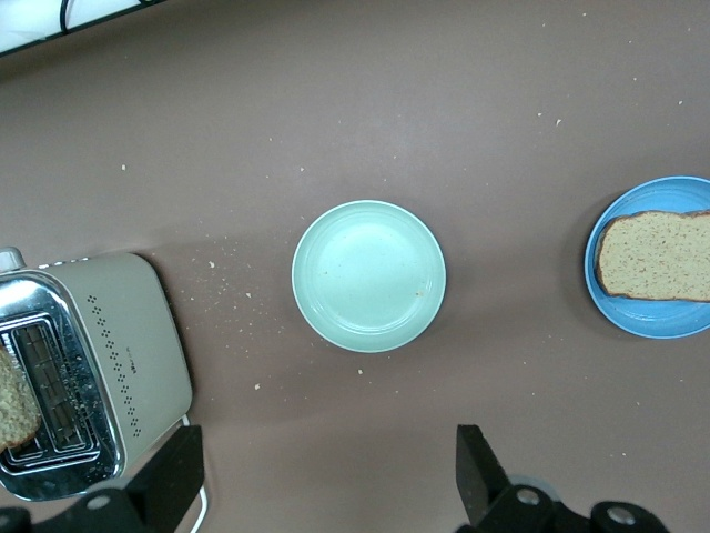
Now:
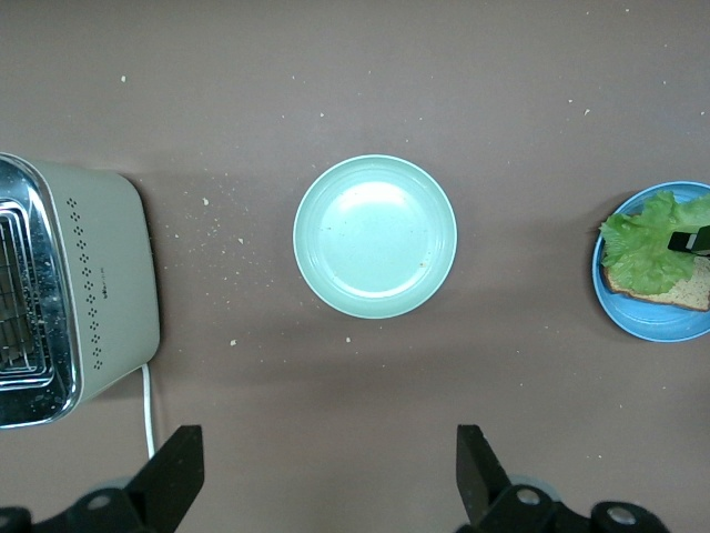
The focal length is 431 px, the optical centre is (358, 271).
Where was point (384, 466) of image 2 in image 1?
[412, 483]
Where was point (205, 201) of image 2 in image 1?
[212, 264]
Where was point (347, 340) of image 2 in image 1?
[359, 372]
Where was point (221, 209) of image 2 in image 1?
[226, 269]
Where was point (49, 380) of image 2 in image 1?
[98, 453]
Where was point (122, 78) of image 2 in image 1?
[122, 167]
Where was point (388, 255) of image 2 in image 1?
[384, 290]
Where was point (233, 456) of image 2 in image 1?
[274, 487]
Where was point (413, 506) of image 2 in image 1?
[445, 517]
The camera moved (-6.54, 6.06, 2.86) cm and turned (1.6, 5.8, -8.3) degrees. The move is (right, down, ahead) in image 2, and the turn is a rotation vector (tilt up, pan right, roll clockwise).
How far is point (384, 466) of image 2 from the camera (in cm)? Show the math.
Same point in image 1: (412, 483)
Lens distortion: small
Without the rotation = (412, 483) rotated by (-1.6, -5.8, 8.3) degrees = (336, 500)
Disparity in x = 336 − 384 = -48 px
Pixels from centre = 336 − 358 = -22 px
Depth = (focal length × move right − pixels from centre × move ahead) / disparity = (431 × (-6.54) − (-22) × 2.86) / (-48) = (-2818.74 − (-62.92)) / (-48) = -2755.82 / (-48) = 57.4 cm
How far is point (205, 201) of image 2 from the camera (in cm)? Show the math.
Same point in image 1: (212, 264)
Lens distortion: small
Without the rotation = (212, 264) rotated by (-1.6, -5.8, 8.3) degrees = (164, 251)
Disparity in y = 251 − 201 = 50 px
Pixels from centre = 251 − 271 = -20 px
Depth = (focal length × move down − pixels from centre × move ahead) / disparity = (431 × 6.06 − (-20) × 2.86) / 50 = (2611.86 − (-57.2)) / 50 = 2669.06 / 50 = 53.4 cm
